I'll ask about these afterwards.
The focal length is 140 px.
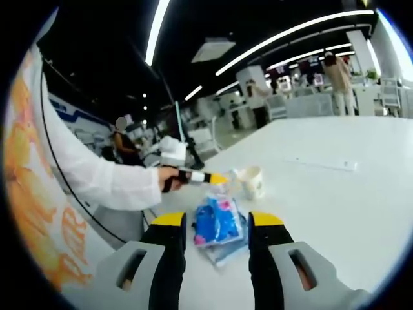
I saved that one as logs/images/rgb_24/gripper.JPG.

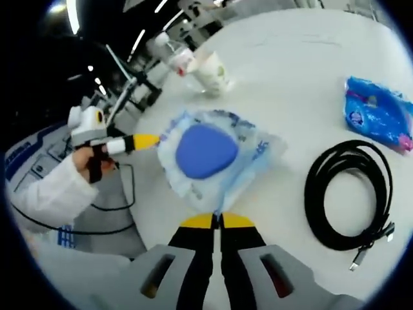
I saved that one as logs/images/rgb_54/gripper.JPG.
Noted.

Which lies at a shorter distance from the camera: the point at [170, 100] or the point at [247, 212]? The point at [247, 212]
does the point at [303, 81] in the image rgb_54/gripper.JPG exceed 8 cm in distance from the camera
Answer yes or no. Yes
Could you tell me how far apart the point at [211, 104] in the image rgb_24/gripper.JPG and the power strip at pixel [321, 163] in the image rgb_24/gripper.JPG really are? 485.7 cm
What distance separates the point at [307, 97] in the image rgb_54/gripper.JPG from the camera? 14.8 cm
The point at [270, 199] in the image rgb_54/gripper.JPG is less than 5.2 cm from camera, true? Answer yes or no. No
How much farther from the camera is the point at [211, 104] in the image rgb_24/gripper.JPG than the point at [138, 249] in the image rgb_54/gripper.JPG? 465.8 cm
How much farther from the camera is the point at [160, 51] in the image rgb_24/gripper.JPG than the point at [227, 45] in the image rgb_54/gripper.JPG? 197.2 cm
